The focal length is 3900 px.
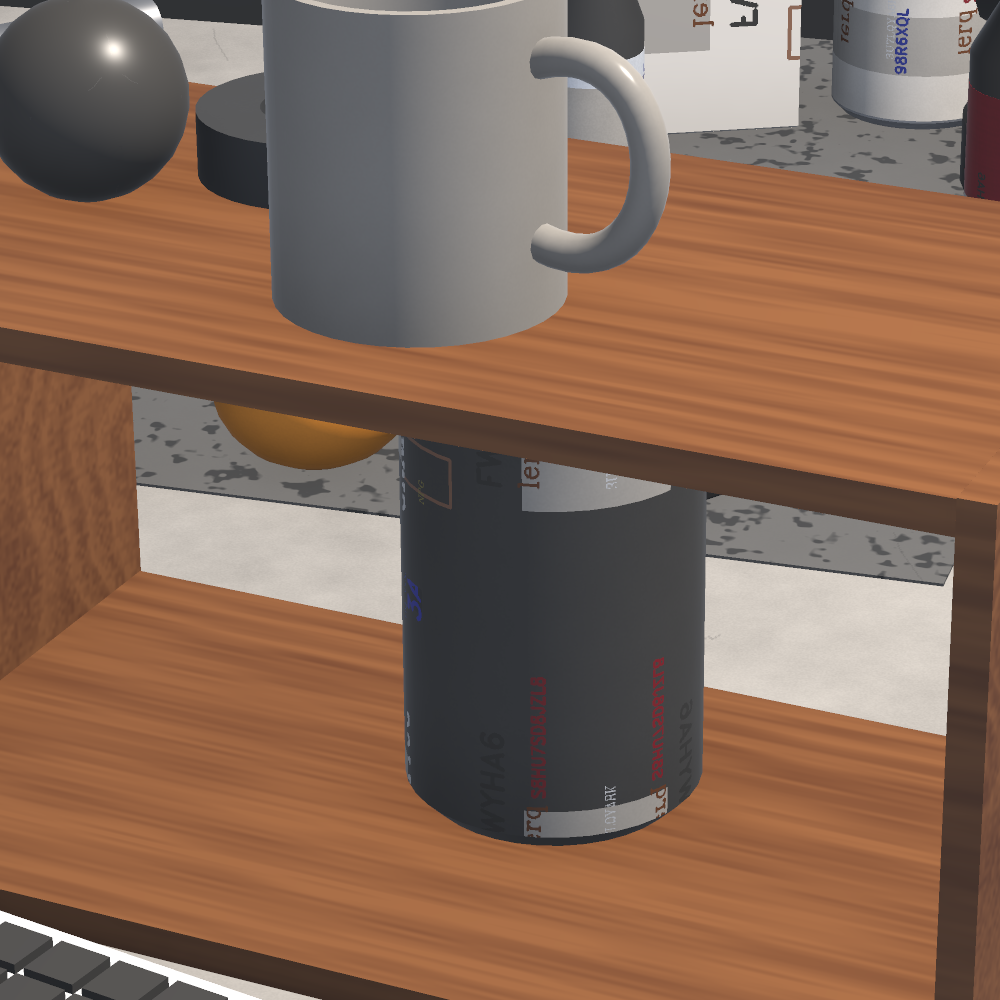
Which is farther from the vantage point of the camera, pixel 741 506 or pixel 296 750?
pixel 741 506

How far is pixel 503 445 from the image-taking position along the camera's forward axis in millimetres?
939

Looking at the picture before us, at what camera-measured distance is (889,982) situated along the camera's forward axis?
1018mm

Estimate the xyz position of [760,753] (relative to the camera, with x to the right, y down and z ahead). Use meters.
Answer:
(0.076, 0.074, 1.133)

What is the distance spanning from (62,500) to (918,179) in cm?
52.5

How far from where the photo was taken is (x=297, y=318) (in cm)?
98.9

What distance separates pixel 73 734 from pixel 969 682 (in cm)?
33.7

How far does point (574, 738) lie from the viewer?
106.4 cm

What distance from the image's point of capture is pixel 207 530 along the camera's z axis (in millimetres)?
1299

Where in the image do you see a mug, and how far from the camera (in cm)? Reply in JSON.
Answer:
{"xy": [438, 166], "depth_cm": 95.7}

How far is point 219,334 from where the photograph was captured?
3.233 feet

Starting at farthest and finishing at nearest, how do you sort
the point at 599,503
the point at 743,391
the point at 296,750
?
the point at 296,750 → the point at 599,503 → the point at 743,391

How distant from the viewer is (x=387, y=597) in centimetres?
125.1

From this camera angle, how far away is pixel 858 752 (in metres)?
1.13

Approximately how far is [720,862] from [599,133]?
20.46 inches

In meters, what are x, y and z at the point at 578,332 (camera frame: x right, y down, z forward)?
(0.020, -0.042, 0.984)

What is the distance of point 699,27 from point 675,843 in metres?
0.62

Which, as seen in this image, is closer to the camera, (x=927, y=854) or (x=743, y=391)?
(x=743, y=391)
